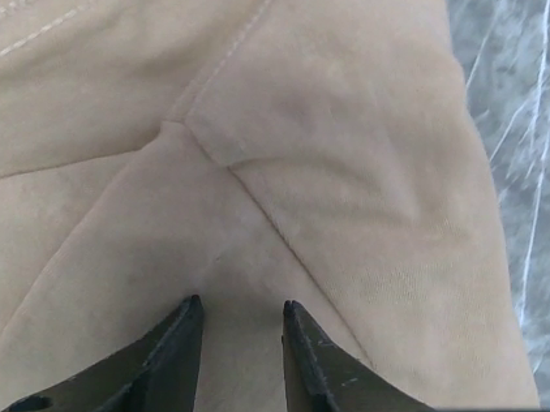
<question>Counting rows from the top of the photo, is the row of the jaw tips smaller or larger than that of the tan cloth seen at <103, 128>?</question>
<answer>larger</answer>
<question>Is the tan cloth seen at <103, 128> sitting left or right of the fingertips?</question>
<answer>left</answer>
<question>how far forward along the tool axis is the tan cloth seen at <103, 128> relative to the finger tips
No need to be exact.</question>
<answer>1 inch</answer>
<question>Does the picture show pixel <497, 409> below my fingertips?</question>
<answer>yes</answer>
